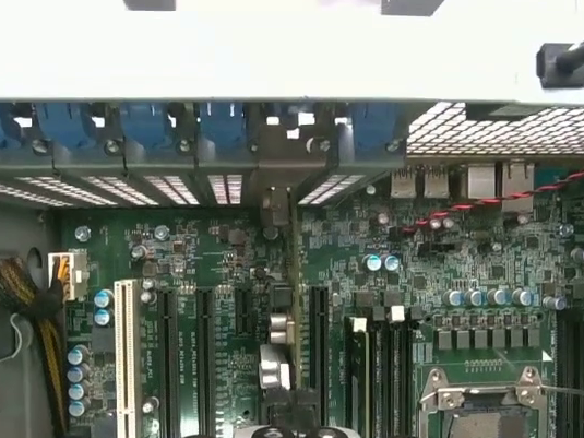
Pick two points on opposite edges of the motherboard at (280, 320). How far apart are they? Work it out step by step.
Real span ≈ 27.8 cm
Edge pixels: (66, 314), (558, 329)
Apparent span = sqrt((558 - 66)^2 + (329 - 314)^2) = 492 px
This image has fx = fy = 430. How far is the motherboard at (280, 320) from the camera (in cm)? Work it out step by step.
Depth = focal length * real span / apparent span = 430 * 27.8 / 492 = 24.3 cm
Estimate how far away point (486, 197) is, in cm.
21.4
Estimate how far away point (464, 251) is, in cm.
24.2
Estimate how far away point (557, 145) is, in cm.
18.9
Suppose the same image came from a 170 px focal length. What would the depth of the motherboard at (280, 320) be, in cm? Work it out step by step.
Depth = focal length * real span / apparent span = 170 * 27.8 / 492 = 9.6 cm
